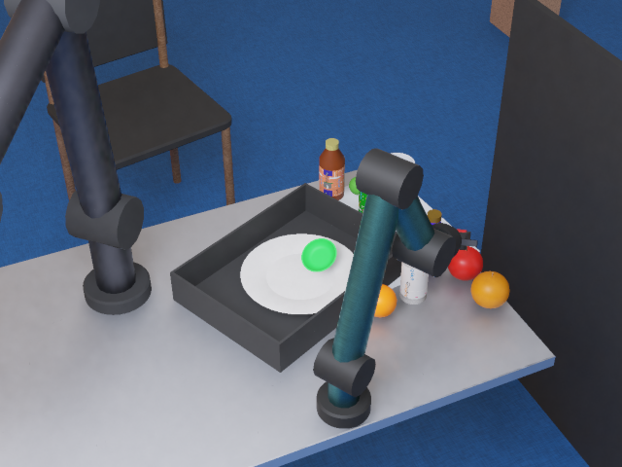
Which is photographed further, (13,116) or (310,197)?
(310,197)

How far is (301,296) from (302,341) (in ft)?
0.521

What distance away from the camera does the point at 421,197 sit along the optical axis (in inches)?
134.34

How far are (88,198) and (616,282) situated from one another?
3.824 ft

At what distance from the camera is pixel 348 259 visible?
2094 millimetres

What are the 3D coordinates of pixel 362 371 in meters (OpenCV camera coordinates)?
(0.089, 0.235, 1.698)

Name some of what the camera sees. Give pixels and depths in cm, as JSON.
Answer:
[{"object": "plate", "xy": [289, 277], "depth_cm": 206.3}, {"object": "bottle", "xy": [331, 169], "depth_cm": 221.7}]

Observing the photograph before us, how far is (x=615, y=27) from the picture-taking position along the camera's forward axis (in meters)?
4.346

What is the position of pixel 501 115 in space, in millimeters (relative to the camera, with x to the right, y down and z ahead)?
(474, -293, 2468)

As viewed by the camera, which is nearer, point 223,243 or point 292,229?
point 223,243

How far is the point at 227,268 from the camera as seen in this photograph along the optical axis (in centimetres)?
209.4

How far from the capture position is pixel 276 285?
6.708 ft

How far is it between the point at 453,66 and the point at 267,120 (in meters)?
0.849

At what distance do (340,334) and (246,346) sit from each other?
289 mm

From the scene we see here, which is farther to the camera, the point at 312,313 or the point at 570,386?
the point at 570,386

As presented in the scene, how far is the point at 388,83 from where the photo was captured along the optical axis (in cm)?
399.6

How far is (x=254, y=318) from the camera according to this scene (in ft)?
6.482

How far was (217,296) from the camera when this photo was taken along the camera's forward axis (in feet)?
6.649
